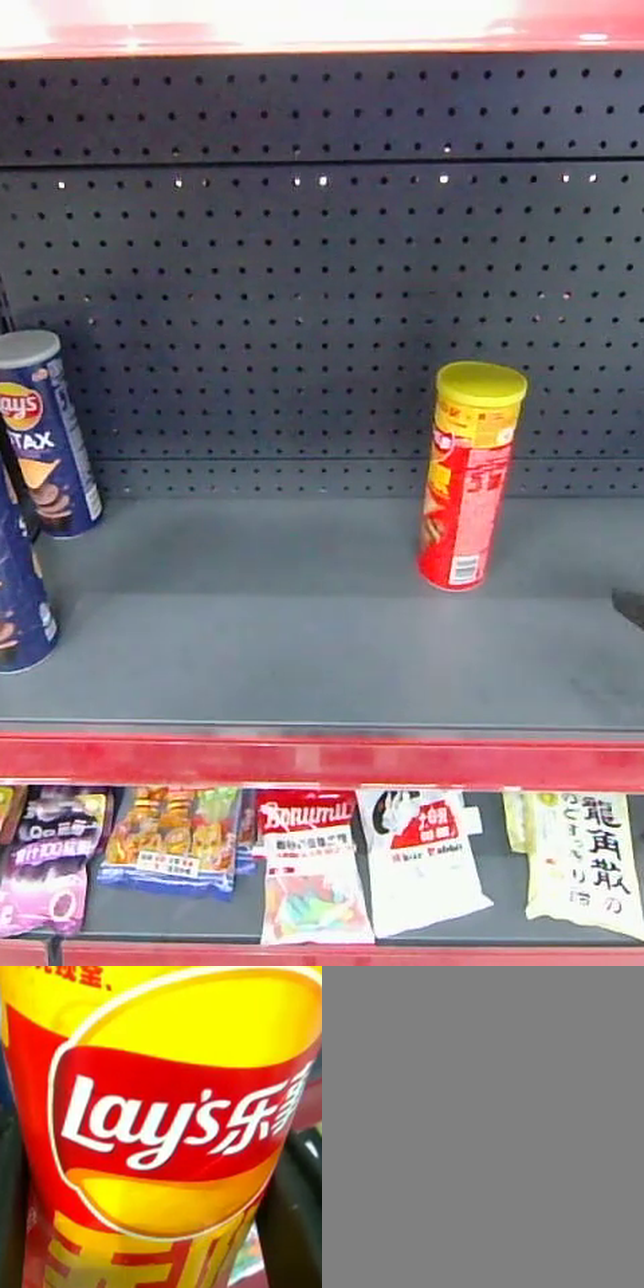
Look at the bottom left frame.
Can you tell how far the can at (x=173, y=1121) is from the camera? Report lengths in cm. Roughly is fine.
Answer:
7 cm
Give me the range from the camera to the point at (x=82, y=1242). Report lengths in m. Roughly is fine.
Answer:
0.09 m
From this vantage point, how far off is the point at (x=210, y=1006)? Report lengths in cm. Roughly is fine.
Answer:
6 cm
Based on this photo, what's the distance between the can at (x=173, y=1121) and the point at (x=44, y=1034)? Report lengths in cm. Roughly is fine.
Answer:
2 cm
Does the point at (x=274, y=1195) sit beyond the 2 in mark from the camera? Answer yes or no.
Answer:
Yes
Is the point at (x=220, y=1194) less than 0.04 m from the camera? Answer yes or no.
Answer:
No
